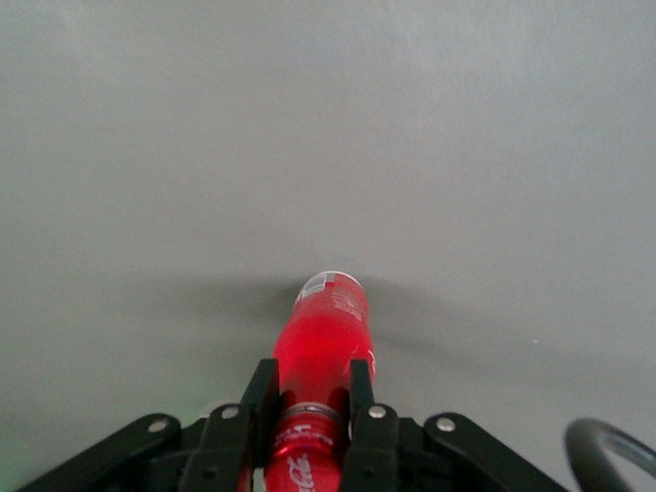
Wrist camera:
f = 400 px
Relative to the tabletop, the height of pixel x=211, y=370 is zero millimetres.
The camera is three hundred eleven millimetres above the tabletop.
